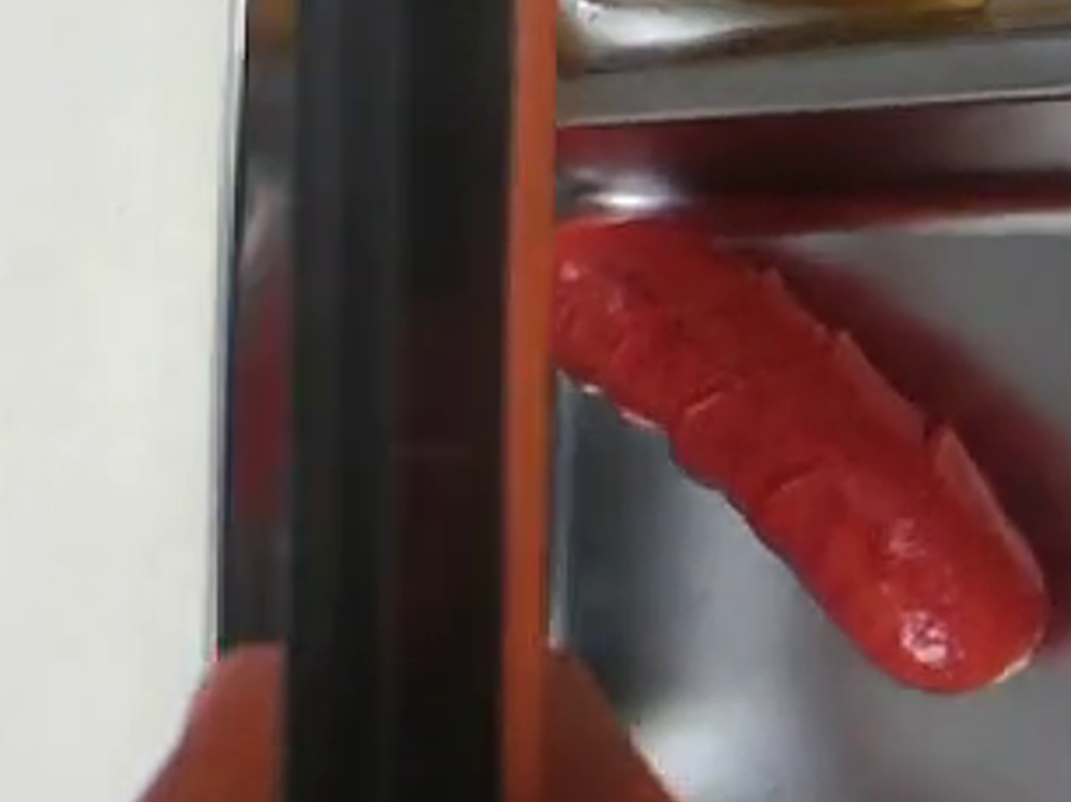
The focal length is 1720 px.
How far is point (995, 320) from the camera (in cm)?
23.0
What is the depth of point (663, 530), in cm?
26.6
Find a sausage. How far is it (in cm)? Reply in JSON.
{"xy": [694, 337], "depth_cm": 23.6}
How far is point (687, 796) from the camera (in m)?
0.26
